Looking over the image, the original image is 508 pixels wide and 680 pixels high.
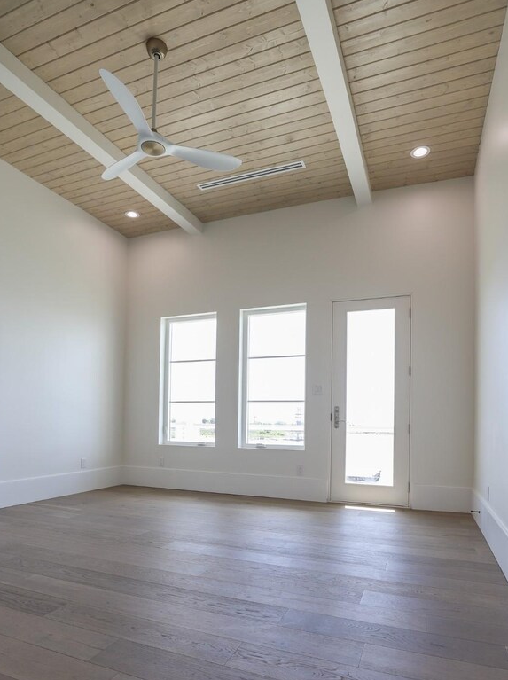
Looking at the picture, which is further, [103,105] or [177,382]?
[177,382]

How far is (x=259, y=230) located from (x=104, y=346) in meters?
2.53

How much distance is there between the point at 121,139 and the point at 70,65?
3.02ft

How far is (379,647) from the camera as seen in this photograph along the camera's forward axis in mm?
1884

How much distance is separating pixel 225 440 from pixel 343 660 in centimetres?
392

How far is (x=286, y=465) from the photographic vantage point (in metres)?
5.26

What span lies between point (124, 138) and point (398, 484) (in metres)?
4.41

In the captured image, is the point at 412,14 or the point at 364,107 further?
the point at 364,107

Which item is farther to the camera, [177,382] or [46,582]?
[177,382]

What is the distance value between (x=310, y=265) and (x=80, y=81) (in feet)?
9.67

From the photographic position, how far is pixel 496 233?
3478 millimetres

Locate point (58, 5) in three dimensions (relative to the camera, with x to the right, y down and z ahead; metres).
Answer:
(-1.30, -2.22, 3.12)

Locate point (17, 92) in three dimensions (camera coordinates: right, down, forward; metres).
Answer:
(-1.87, -1.95, 3.68)

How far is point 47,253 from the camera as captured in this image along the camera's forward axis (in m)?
5.27

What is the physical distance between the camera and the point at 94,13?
3169 mm

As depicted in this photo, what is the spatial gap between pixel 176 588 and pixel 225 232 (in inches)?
177

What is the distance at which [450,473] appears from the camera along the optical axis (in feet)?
15.1

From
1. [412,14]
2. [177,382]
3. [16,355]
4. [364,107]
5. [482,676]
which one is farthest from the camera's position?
[177,382]

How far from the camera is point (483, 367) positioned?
397 cm

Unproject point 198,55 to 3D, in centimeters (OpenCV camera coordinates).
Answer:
(-41, -208, 345)

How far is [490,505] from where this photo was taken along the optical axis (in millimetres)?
3431

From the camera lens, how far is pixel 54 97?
3.87 m

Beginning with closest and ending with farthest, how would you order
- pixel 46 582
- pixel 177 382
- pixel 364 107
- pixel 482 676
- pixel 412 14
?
pixel 482 676 < pixel 46 582 < pixel 412 14 < pixel 364 107 < pixel 177 382
